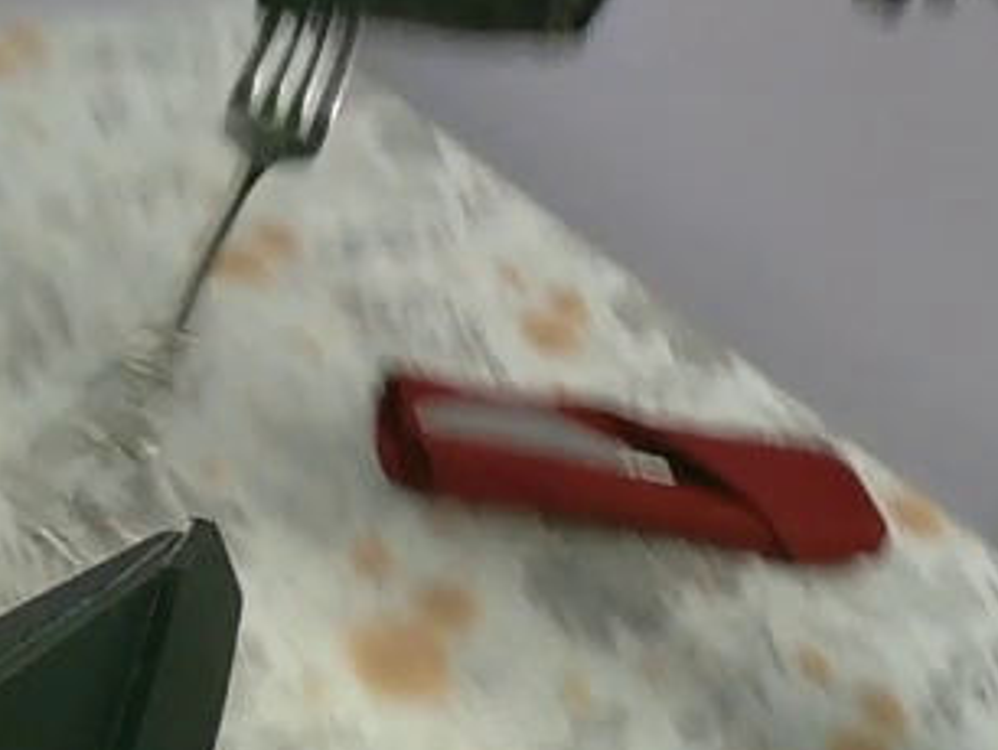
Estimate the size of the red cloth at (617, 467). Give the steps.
Physical size: about 27.6 cm
Opposite edges: (376, 423), (883, 517)
Size in the image = sqrt((883 - 376)^2 + (517 - 423)^2) = 516 px
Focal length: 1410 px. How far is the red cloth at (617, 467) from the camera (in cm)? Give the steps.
Depth = focal length * physical size / size in the image = 1410 * 27.6 / 516 = 75.4 cm
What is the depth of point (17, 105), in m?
0.755
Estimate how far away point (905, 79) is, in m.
0.854
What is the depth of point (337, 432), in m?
0.659
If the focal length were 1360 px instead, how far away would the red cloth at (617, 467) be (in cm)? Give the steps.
Depth = focal length * physical size / size in the image = 1360 * 27.6 / 516 = 72.7 cm
